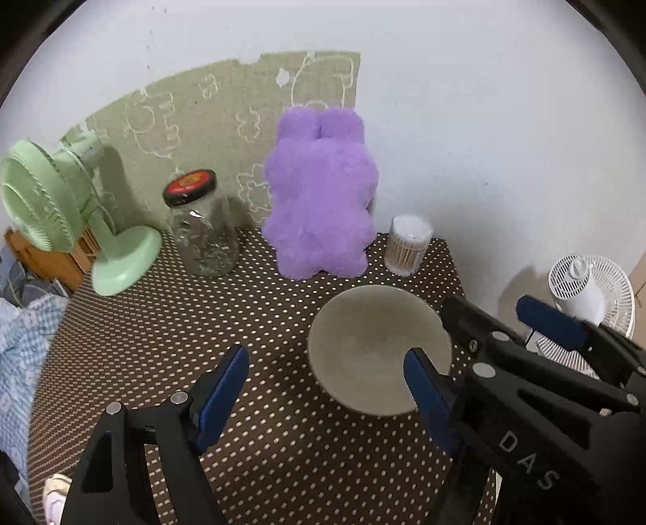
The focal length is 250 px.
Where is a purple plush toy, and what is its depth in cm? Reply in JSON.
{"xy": [319, 168], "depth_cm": 25.4}
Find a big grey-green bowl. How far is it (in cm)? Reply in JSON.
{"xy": [362, 334], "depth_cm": 24.1}
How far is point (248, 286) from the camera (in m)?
0.33
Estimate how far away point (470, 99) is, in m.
0.23
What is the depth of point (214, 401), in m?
0.07
